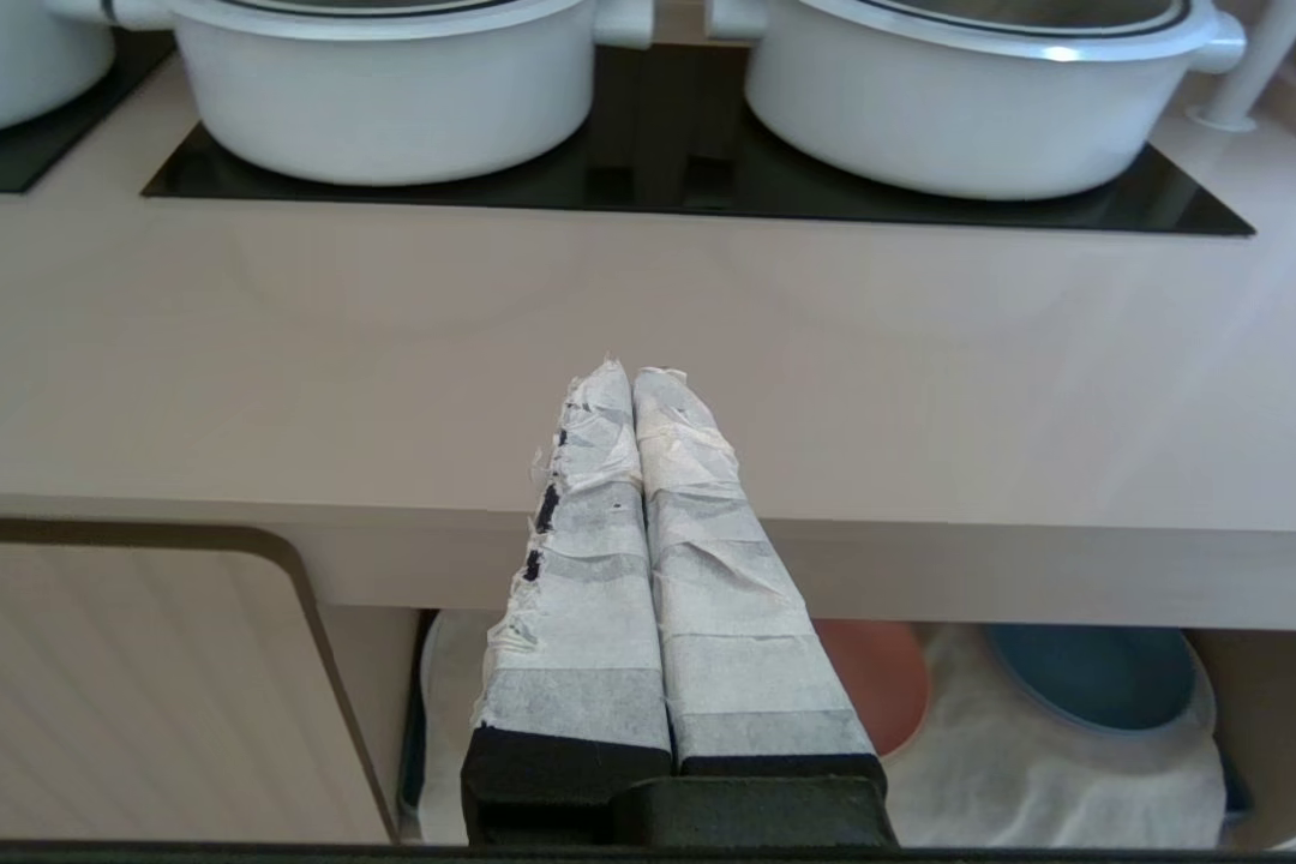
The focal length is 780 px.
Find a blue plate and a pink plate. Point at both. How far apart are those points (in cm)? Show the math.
Blue plate: pixel (1103, 679), depth ≈ 76.9 cm
Pink plate: pixel (881, 684), depth ≈ 76.7 cm
Gap in the image plane ≈ 22.3 cm
Depth gap = 76.9 - 76.7 = 0.2 cm
Straight-line distance = √(gap in the image plane² + depth gap²) = √(22.3² + 0.2²) = 22.3 cm
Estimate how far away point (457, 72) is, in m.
0.516
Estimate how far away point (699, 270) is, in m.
0.514
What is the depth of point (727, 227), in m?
0.552
